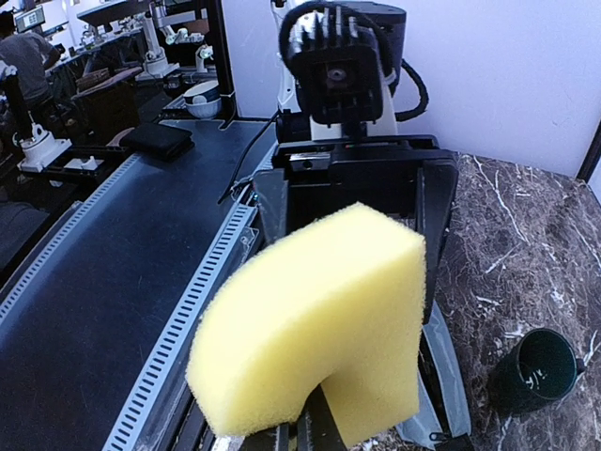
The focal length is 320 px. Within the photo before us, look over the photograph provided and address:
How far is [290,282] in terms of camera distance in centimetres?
7.4

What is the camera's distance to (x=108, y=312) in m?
0.429

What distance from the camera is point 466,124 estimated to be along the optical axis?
693 mm

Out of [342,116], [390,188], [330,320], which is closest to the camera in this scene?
[330,320]

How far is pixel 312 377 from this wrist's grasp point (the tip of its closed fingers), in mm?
29

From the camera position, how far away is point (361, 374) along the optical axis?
8.1 centimetres

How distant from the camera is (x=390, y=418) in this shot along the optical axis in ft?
0.332

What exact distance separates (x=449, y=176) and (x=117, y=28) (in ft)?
13.569

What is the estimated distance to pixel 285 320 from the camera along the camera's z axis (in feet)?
0.212

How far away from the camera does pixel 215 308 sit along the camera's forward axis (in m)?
0.080

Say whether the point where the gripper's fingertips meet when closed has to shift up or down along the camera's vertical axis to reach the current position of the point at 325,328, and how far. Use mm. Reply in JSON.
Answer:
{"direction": "up", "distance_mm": 30}

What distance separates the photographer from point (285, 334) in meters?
0.064

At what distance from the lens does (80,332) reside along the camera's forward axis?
402 mm

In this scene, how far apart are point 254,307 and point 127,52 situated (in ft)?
13.111

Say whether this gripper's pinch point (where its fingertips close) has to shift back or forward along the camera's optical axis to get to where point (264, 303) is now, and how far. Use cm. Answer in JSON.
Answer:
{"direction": "back", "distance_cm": 2.2}

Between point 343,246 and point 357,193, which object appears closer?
point 343,246

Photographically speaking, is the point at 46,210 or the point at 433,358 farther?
the point at 46,210

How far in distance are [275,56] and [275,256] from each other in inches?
30.09

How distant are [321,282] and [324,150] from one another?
132 millimetres

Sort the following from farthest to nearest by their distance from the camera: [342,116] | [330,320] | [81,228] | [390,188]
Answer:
[81,228] > [390,188] > [342,116] > [330,320]

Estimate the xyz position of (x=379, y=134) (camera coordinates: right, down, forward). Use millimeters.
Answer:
(57, -59, 197)

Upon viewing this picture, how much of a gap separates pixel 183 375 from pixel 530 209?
687 mm

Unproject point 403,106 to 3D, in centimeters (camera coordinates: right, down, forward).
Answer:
(26.9, -28.8, 70.8)

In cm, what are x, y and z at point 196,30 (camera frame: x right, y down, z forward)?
(-37.4, -77.0, 107.1)

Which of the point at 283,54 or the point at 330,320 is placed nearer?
the point at 330,320

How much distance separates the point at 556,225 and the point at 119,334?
80.6 centimetres

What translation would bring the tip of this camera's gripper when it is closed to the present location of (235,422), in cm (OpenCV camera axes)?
(-1.3, -0.8, -3.2)
